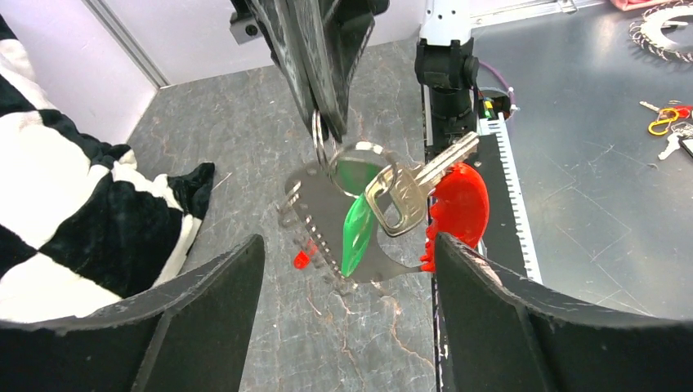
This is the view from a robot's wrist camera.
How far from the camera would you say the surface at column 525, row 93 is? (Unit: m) Roughly 0.608 meters.
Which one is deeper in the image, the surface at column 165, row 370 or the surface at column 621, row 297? The surface at column 621, row 297 is further away.
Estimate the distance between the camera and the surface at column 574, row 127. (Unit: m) 0.541 meters or so.
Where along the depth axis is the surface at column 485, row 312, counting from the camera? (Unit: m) About 0.092 meters from the camera.
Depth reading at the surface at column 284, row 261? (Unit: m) The depth is 0.538 meters.
